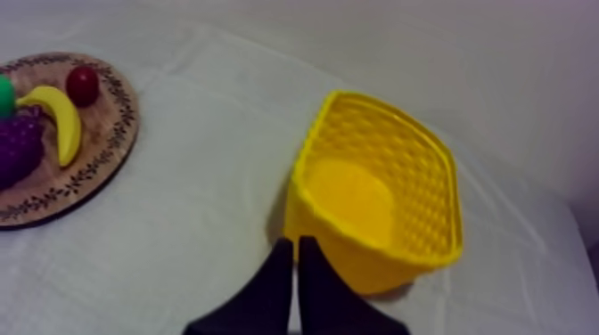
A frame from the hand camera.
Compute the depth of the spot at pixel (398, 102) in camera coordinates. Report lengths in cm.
Approximately 64.9 centimetres
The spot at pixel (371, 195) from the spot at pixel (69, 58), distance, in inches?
Approximately 19.4 inches
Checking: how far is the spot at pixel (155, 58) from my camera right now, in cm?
Approximately 49.8 centimetres
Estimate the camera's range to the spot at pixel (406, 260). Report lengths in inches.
Approximately 10.8 inches
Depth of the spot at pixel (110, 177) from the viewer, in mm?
Approximately 338 millimetres
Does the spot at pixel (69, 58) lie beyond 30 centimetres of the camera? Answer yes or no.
Yes
